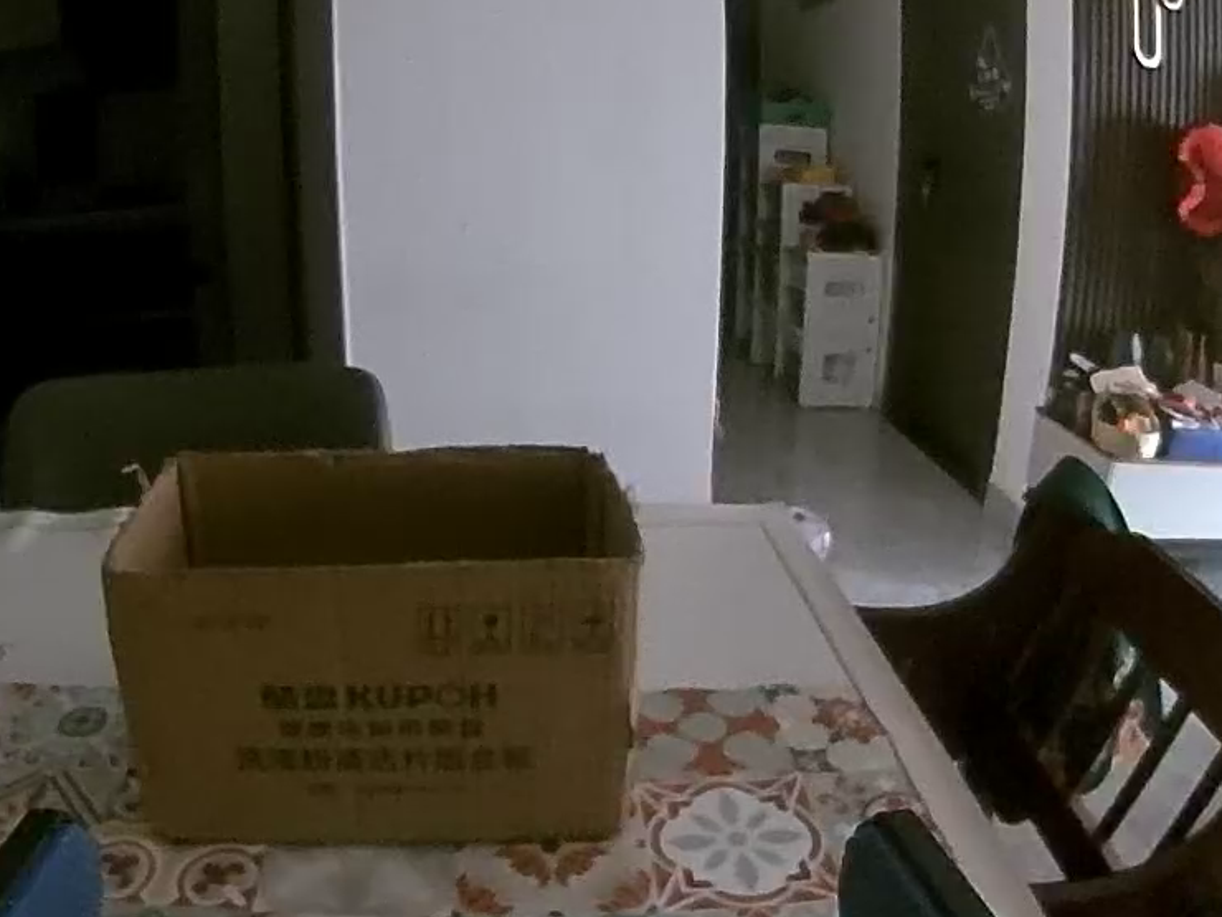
For a two-finger grasp, how wide is the open brown cardboard box? Measure in millimeters. A rough figure will do. Format: JSON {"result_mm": 227}
In terms of depth, which comes first from the camera: the wooden chair or the open brown cardboard box? Format: JSON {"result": "open brown cardboard box"}
